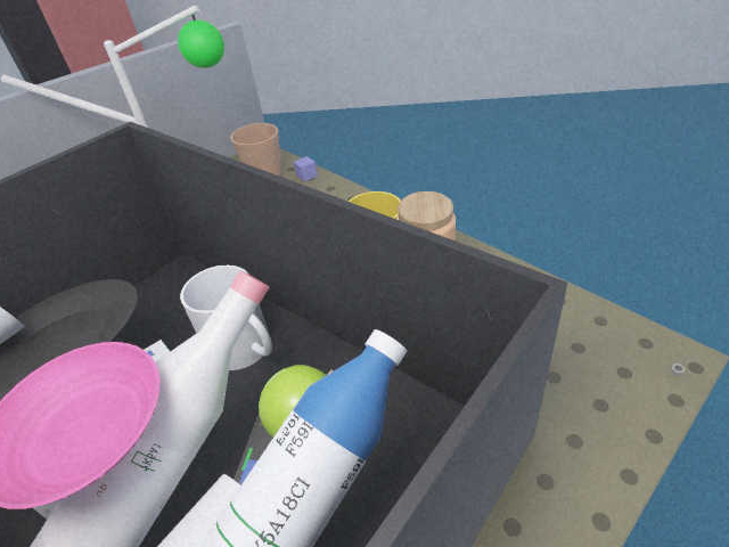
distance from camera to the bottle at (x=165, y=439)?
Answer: 420mm
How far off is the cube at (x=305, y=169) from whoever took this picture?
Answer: 955mm
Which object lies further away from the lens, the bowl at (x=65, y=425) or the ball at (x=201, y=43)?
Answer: the ball
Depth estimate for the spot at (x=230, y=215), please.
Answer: 653mm
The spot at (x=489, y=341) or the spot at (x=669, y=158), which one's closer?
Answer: the spot at (x=489, y=341)
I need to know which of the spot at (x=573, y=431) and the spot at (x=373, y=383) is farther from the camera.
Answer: the spot at (x=573, y=431)
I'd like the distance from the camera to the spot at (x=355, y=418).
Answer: 350mm
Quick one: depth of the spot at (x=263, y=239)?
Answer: 635mm
